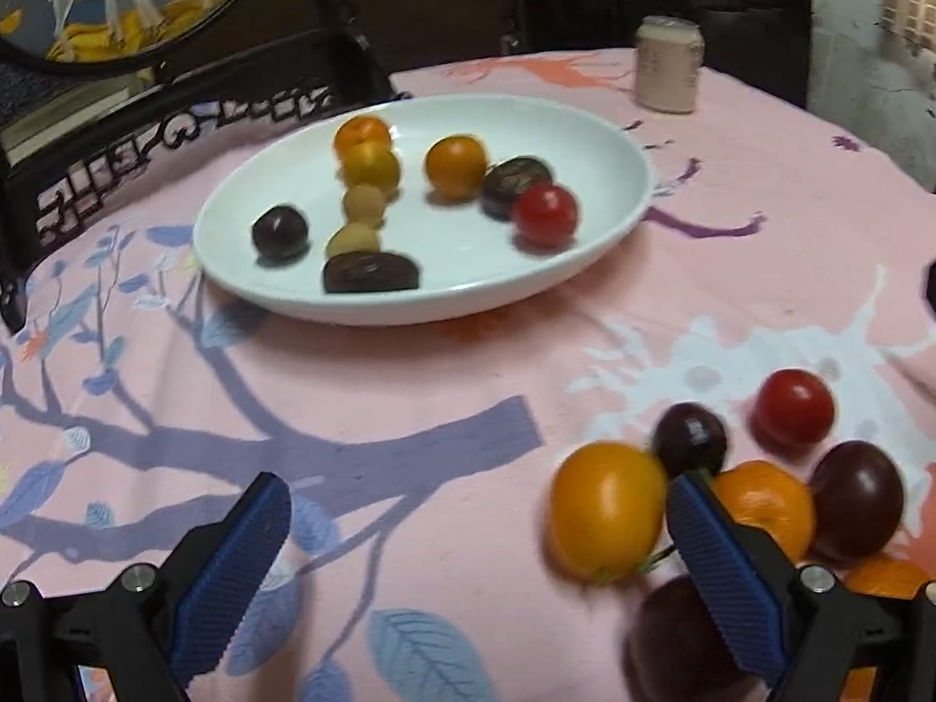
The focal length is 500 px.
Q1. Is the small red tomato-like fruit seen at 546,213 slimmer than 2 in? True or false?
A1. True

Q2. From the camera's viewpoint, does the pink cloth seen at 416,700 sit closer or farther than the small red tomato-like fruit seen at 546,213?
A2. closer

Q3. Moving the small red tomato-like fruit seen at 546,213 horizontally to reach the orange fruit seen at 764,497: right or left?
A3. right

